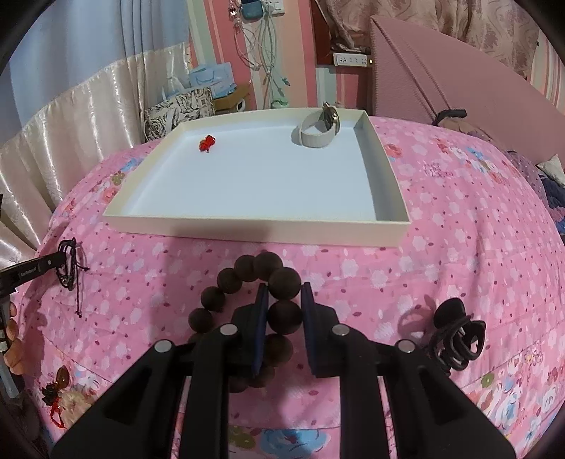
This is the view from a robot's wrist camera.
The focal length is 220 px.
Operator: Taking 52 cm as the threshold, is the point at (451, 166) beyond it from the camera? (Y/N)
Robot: N
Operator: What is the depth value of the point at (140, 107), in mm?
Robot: 497 mm
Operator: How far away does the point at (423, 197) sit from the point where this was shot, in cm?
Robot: 20.7 cm
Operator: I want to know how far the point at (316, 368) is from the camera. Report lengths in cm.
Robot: 6.2 cm
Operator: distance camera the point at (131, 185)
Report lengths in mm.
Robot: 249 mm
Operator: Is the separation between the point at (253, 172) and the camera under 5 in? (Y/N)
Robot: N
